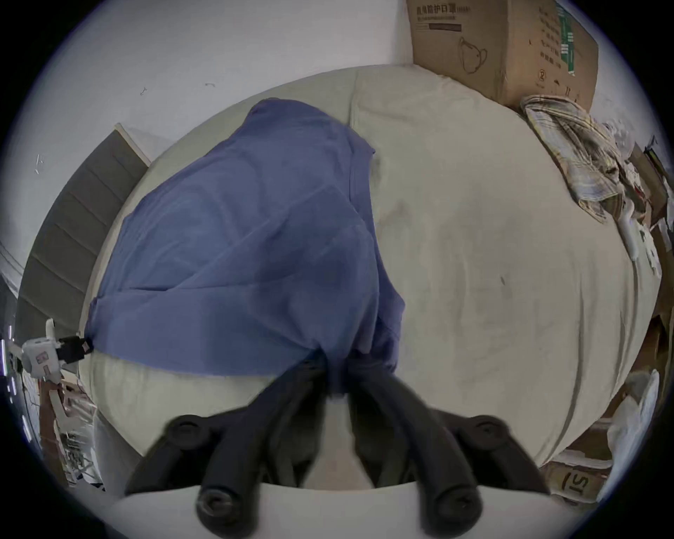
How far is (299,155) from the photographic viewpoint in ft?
0.717

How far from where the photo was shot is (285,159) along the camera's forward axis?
0.221 metres

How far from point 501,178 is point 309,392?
0.261 metres

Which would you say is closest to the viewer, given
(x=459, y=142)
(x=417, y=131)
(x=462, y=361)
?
(x=462, y=361)

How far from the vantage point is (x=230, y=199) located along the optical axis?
21.2 cm

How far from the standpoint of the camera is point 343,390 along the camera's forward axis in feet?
0.292

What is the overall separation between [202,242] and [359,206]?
181mm

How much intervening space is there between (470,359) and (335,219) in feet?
0.480

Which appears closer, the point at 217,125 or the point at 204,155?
the point at 204,155

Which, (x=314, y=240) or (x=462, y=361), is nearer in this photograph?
(x=462, y=361)

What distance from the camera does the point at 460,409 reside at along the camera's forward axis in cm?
8.7

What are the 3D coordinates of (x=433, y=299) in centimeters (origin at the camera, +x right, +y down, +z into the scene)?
(6.5, 2.0, 12.3)

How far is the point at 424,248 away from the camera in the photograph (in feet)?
0.463

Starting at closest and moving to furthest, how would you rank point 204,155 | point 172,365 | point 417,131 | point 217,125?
point 172,365
point 417,131
point 204,155
point 217,125

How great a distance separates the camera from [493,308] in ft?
0.357

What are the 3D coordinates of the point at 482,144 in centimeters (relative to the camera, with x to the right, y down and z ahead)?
(19.7, -17.0, 18.7)

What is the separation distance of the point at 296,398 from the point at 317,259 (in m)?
0.106

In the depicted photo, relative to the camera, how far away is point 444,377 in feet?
0.325

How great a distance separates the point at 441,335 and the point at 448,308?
1.9 centimetres

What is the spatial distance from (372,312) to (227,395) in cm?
13.8

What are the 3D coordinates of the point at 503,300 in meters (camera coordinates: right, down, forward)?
(0.119, 0.022, 0.109)

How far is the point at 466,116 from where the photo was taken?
22.6 cm

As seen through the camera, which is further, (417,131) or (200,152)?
(200,152)
